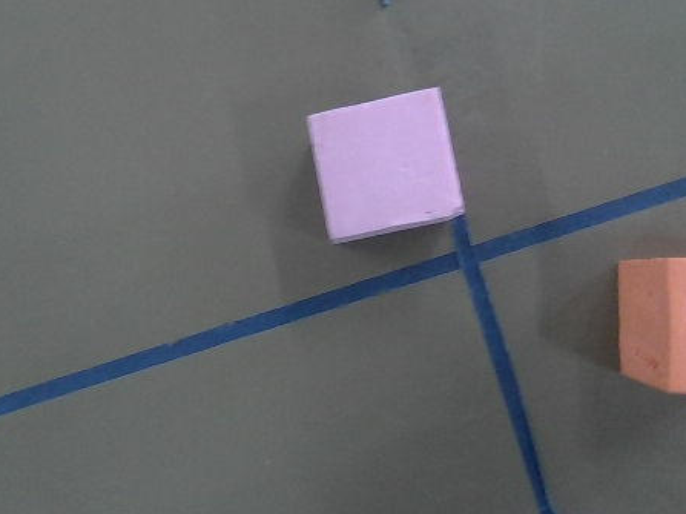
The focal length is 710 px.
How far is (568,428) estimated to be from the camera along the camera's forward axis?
1.287 ft

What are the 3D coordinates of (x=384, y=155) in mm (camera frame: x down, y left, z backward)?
(-49, -20, -343)

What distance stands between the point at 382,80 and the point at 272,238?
11.0 cm

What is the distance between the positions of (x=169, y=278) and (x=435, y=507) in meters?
0.191

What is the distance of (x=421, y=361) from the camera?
39.5 cm

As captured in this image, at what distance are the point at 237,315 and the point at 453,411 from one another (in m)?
0.129

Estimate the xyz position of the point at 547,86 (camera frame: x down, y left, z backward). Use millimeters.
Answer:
(-96, -115, -402)

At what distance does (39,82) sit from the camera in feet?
1.328

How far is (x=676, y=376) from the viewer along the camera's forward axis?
13.34 inches

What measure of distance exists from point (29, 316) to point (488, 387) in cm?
25.9

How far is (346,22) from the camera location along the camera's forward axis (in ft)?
1.329

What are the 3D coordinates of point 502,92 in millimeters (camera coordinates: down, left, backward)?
(-93, -90, -402)

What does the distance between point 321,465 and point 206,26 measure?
0.256 m

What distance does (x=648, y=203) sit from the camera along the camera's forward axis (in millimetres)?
398

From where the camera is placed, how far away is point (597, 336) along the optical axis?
39.5 cm

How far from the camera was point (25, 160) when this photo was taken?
1.321 feet

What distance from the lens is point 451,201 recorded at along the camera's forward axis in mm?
342

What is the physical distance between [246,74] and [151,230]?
0.105 m
